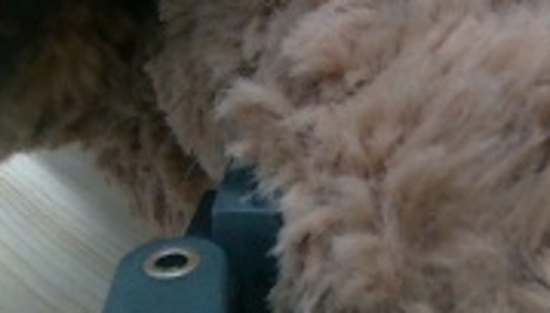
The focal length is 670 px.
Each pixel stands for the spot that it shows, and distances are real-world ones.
Report the point-to-point distance between pixel x=502, y=62 and pixel x=364, y=53. Answer: 17 mm
Please tell me the depth of pixel x=345, y=10 as seen from the camera. Answer: 87 mm
What is the Euclidean distance between pixel x=305, y=170 and pixel x=545, y=170? Answer: 27 mm
what is distance of pixel x=545, y=170 to the camera Answer: 72 mm
Tell me the distance from the camera to pixel x=502, y=62. Answer: 77 mm
